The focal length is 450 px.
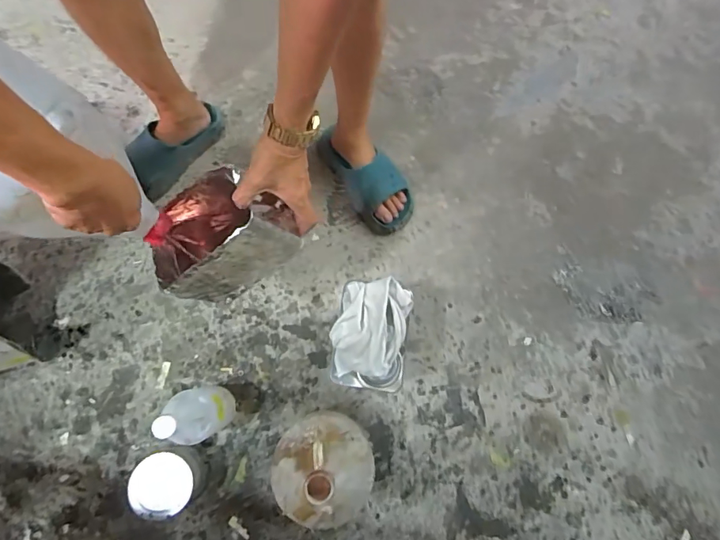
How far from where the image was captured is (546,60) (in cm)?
107.1

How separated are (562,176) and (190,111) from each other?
0.796 meters

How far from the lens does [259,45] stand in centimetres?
106.0

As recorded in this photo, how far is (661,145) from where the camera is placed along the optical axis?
41.47 inches

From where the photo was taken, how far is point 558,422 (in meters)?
0.877

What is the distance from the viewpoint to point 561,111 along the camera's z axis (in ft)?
3.450

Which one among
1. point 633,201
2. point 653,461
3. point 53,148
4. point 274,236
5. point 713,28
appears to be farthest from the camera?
point 713,28

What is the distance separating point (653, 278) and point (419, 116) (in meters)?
0.615

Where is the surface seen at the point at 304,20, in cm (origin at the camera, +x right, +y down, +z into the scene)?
(-4.6, -20.7, 37.5)

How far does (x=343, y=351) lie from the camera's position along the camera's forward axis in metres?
0.646

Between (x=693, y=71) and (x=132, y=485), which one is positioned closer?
(x=132, y=485)

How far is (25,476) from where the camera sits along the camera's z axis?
0.787 m

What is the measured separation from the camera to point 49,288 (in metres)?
0.880

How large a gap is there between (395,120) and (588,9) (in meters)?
0.543

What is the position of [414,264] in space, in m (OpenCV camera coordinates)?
(0.114, -0.012, 0.949)

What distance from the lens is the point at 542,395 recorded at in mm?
890

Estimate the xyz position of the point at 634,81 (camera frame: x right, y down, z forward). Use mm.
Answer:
(645, -441, 1061)

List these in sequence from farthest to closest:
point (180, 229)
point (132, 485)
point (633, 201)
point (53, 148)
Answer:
1. point (633, 201)
2. point (132, 485)
3. point (180, 229)
4. point (53, 148)

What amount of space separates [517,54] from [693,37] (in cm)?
44.9

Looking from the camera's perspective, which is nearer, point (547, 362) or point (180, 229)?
point (180, 229)

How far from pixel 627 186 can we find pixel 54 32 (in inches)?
52.04

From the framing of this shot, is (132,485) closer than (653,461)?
Yes

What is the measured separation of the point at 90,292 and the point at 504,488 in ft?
2.855
